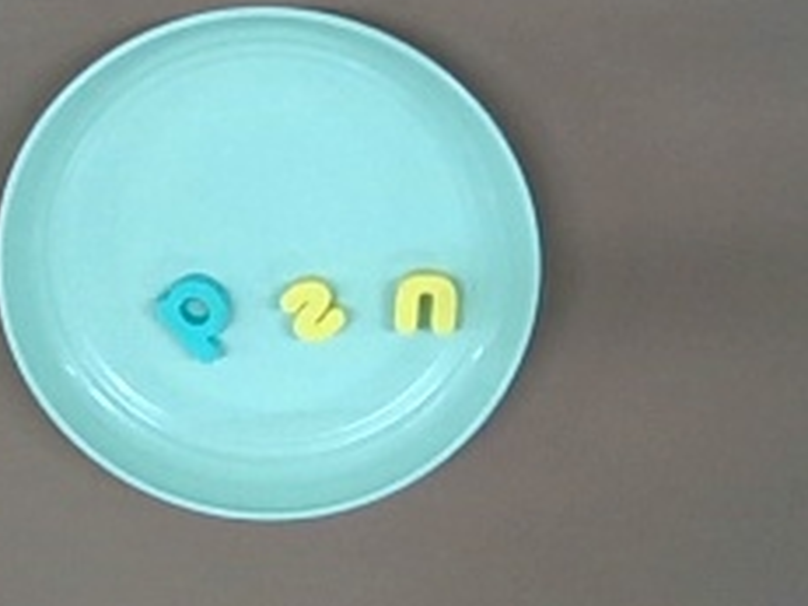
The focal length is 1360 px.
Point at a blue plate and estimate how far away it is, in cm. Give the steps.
Position in the image: (274, 239)
Endpoints: (265, 8), (265, 520)
Size in the image = 520 - 8 = 512 px
Physical size ≈ 19.8 cm
Depth = focal length · physical size / size in the image = 1360 · 19.8 / 512 = 52.6 cm
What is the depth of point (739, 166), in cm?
50.8
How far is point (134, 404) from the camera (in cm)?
52.9
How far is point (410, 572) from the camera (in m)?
0.563
